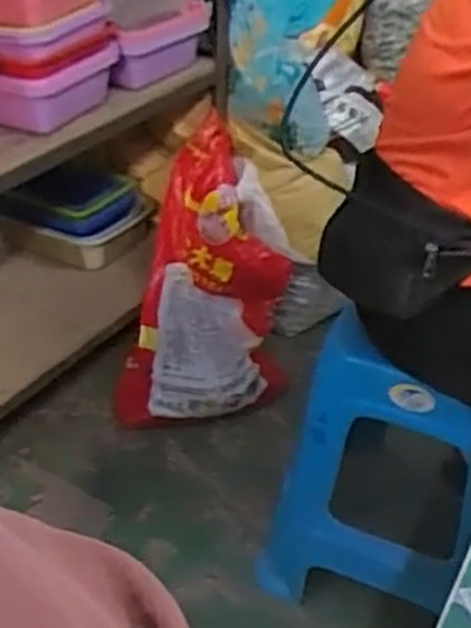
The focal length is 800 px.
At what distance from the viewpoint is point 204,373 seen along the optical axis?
153.5 centimetres

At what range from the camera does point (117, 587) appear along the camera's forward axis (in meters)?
0.305

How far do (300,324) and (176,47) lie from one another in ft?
2.143

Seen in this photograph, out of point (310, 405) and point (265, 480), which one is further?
point (265, 480)

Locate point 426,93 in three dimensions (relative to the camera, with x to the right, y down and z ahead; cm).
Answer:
(19.8, -22.7, 83.4)

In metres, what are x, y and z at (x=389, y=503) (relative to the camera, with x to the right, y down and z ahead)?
(0.244, 0.299, 1.239)

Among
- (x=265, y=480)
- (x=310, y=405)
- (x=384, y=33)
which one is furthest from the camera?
(x=384, y=33)

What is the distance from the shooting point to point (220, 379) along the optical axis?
154.3cm

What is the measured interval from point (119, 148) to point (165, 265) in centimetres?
32.0

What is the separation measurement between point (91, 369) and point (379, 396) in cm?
74.9

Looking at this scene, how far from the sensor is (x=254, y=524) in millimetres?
1352

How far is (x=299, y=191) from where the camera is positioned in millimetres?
1608

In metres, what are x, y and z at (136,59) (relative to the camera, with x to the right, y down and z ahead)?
(-0.158, -0.407, 1.322)

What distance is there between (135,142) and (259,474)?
2.437 ft

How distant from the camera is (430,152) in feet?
2.773

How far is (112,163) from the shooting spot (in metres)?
1.759

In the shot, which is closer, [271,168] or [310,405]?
[310,405]

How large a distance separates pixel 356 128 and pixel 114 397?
768 millimetres

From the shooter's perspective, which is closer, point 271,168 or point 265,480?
point 265,480

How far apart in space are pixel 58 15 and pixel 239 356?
0.698m

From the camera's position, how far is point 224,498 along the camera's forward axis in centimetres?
141.7

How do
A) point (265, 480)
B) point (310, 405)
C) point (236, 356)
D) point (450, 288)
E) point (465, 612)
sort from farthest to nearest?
1. point (236, 356)
2. point (265, 480)
3. point (310, 405)
4. point (450, 288)
5. point (465, 612)

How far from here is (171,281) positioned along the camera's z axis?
1.566 metres
